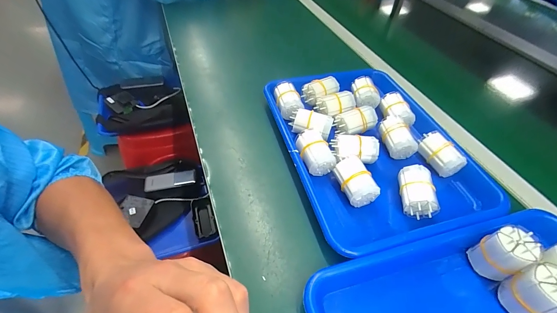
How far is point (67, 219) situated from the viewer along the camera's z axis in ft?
0.929

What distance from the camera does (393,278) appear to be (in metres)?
0.289

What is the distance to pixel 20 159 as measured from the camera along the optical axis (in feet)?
0.956

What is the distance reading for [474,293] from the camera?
0.980 ft

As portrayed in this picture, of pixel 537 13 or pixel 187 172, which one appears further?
pixel 537 13

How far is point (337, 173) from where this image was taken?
1.186ft

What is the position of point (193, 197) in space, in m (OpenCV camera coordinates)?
(-0.225, 0.107, 0.714)

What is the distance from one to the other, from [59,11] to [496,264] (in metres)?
1.276

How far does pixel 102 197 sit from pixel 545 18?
5.289 ft

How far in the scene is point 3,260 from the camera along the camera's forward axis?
0.251 metres

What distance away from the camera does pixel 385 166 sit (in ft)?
1.333

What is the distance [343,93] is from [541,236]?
317 mm

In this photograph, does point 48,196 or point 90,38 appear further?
point 90,38

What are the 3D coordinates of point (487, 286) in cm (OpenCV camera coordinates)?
(23.0, 14.3, 29.8)

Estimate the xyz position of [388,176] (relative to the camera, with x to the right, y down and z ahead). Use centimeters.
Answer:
(16.1, 2.9, 39.9)

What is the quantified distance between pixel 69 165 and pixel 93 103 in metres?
0.972

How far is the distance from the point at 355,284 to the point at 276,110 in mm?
265

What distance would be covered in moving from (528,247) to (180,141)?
2.605 ft

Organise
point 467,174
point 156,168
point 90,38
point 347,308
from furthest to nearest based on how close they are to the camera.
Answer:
point 90,38 > point 156,168 > point 467,174 > point 347,308

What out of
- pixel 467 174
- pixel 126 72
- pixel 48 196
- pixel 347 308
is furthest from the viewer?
pixel 126 72

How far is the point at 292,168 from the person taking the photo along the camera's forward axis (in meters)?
0.380

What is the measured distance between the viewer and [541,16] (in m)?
1.097
